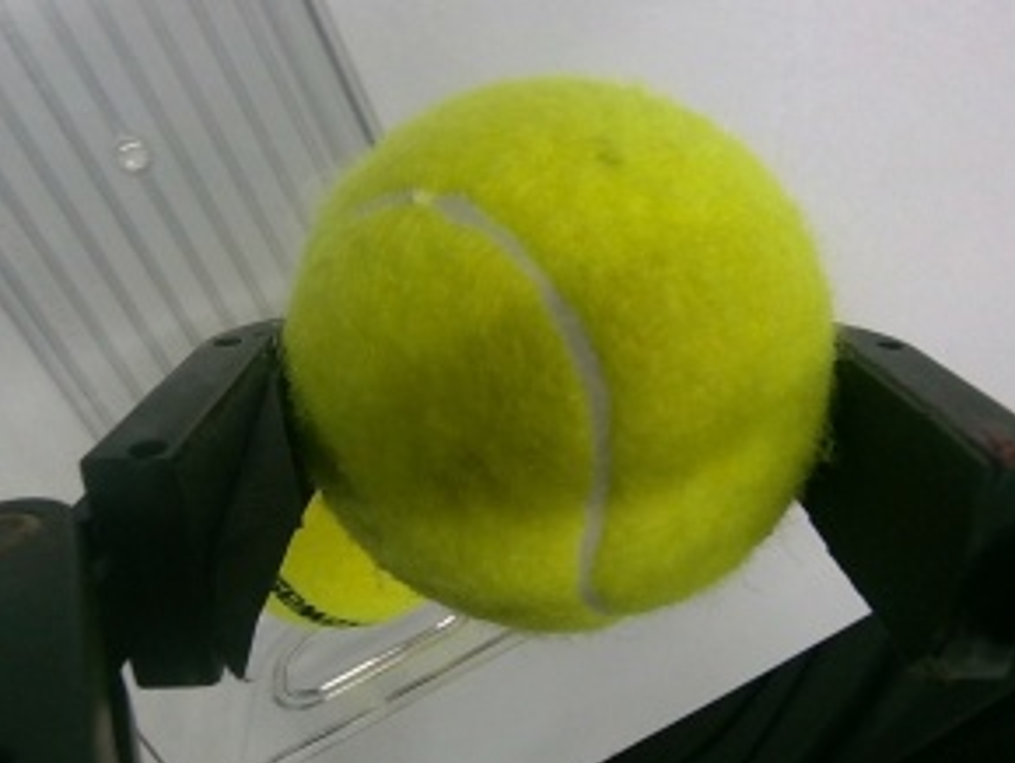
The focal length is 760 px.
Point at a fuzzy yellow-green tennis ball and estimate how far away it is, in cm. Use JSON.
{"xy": [558, 334], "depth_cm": 7.9}
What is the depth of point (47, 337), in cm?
19.1
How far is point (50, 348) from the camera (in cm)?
19.1
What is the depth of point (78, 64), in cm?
17.6
